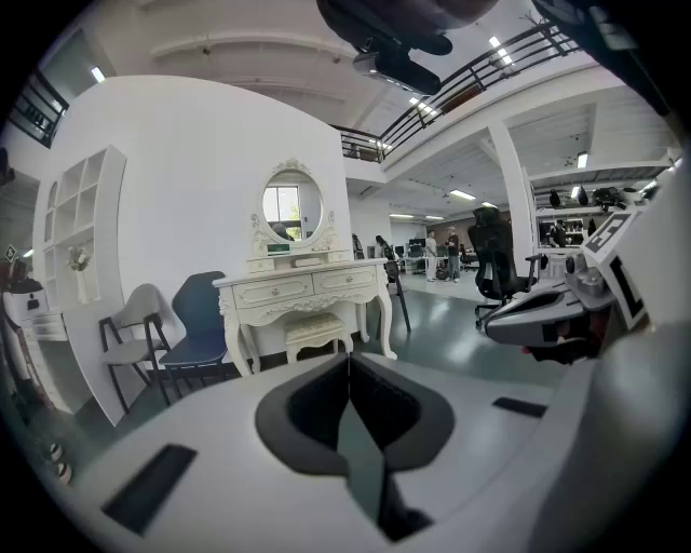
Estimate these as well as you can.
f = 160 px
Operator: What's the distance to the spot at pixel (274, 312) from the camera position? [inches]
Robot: 28.8
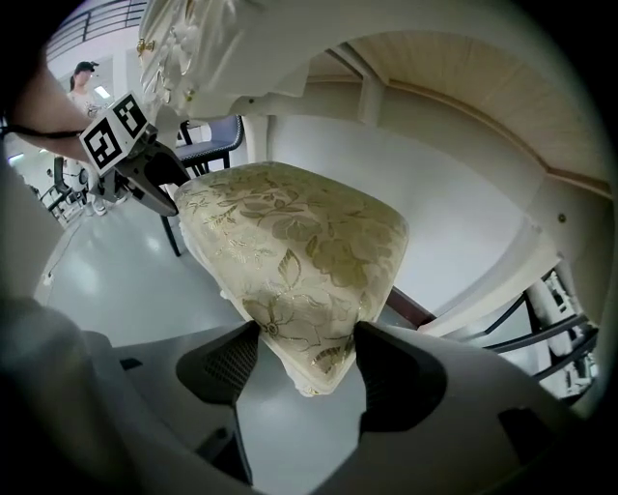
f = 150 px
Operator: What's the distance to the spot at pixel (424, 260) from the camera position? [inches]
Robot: 14.7
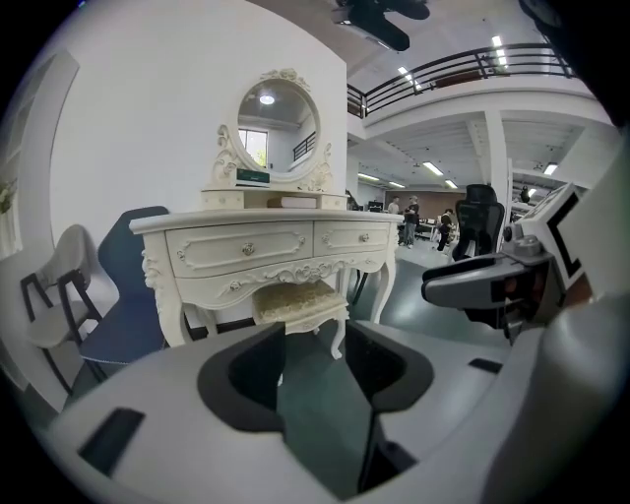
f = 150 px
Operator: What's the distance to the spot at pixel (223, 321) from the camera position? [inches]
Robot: 29.4
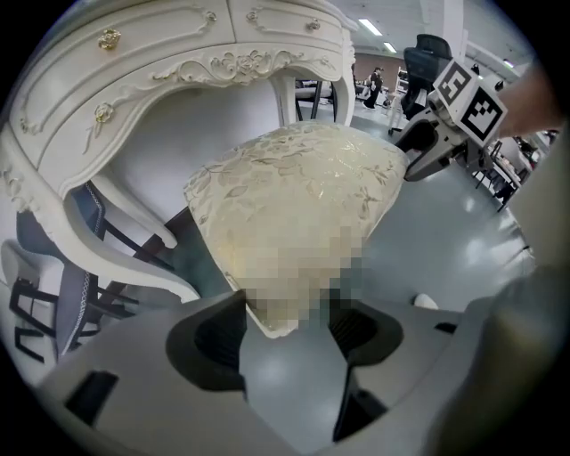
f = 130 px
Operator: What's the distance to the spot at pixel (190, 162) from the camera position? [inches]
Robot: 19.7
